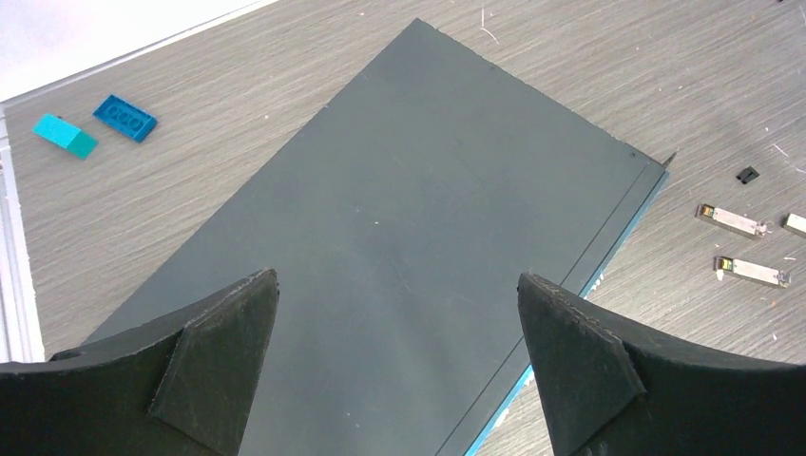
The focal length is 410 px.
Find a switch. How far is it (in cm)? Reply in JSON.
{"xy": [398, 219], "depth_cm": 35.3}
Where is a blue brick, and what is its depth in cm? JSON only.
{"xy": [125, 117], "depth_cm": 44.4}
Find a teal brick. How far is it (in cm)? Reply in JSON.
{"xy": [65, 135], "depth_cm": 41.6}
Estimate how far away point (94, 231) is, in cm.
41.0
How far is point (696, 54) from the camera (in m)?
0.446
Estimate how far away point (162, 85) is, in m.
0.465
